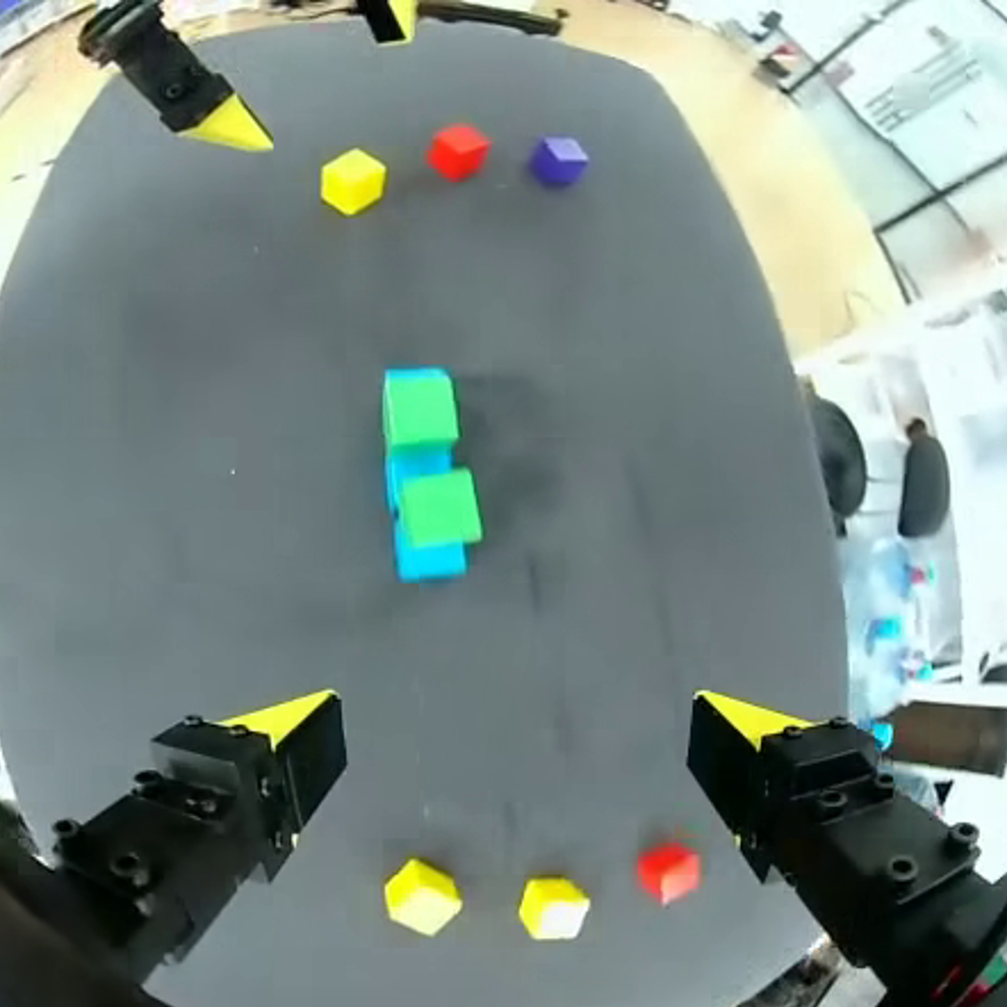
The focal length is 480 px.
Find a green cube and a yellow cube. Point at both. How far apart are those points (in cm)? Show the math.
Green cube: pixel (436, 502), depth ≈ 20.1 cm
Yellow cube: pixel (354, 176), depth ≈ 22.9 cm
Offset across the image ≈ 22.4 cm
Depth offset = 22.9 − 20.1 = 2.8 cm
Total distance = √(offset across the image² + depth offset²) = √(22.4² + 2.8²) = 22.6 cm
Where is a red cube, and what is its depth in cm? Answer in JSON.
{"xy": [461, 149], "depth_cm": 25.8}
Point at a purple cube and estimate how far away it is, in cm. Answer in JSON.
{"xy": [557, 160], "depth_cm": 28.9}
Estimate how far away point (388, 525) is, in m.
0.248
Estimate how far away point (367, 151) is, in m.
0.265
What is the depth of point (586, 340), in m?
0.306
